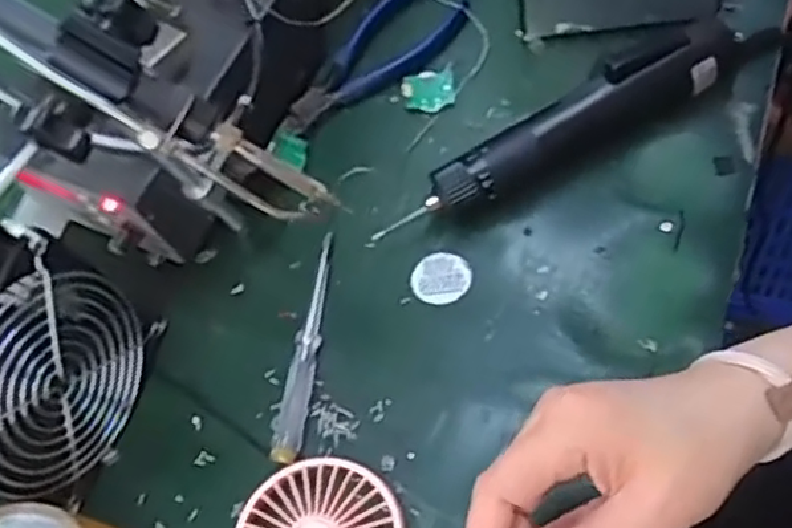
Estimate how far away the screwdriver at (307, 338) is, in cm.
46.2
